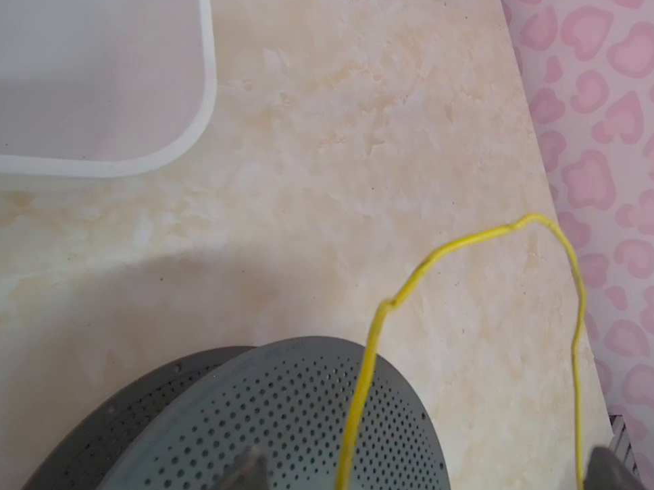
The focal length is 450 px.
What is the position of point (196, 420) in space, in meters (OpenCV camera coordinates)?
(-0.043, 0.058, 0.180)

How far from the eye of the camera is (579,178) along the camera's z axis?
2.120ft

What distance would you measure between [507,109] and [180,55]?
18.75 inches

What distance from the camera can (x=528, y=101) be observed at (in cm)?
68.1

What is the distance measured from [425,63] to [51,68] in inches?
12.87

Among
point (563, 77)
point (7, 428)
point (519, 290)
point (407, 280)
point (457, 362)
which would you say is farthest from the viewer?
point (563, 77)

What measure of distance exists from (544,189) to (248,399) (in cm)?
55.5

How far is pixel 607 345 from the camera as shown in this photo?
26.06 inches

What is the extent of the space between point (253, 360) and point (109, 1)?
190mm

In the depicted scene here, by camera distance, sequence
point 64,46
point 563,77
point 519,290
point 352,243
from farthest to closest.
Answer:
point 563,77 > point 519,290 > point 352,243 > point 64,46

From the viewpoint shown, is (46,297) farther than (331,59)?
No

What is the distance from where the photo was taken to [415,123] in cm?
42.0

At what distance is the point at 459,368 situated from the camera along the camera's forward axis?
398 millimetres

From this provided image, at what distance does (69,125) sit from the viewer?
9.34 inches

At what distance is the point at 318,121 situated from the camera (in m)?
0.339

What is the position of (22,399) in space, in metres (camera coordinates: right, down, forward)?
(-0.114, 0.055, 0.211)

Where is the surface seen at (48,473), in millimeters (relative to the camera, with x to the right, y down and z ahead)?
(-103, 82, 209)

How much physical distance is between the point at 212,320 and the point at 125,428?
0.060 meters

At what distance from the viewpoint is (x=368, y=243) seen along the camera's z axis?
35.1 cm

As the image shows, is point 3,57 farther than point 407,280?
No

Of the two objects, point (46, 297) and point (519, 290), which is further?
point (519, 290)

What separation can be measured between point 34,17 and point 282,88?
0.134 m

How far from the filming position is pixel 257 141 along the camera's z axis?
0.301m
